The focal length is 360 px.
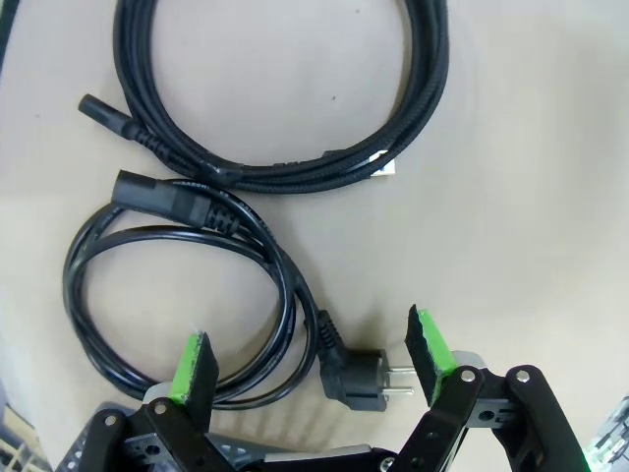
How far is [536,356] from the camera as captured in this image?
0.217 meters

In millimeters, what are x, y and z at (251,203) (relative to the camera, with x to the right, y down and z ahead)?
(-33, -19, 177)

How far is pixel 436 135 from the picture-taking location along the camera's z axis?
16.8cm

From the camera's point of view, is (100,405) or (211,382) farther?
(100,405)

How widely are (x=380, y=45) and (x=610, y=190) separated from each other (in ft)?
0.581

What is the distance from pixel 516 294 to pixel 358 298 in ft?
0.337

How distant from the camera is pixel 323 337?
191 millimetres

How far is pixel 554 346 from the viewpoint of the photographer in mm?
216

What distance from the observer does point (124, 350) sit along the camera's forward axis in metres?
0.208

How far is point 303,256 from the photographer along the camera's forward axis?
0.615ft

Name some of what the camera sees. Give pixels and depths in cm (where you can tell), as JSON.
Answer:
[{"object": "braided coil", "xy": [284, 108], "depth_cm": 16.3}, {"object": "round plug", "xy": [359, 378], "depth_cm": 18.3}, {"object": "power cord coil", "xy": [167, 306]}]

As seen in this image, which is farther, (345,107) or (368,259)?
(368,259)

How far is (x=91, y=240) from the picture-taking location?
17.3cm

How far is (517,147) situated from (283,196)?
0.427 ft

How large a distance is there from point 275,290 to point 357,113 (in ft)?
0.336

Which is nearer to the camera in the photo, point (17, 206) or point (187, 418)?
point (187, 418)

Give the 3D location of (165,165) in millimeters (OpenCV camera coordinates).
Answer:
(-77, -39, 170)

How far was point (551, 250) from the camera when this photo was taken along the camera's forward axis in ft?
0.623
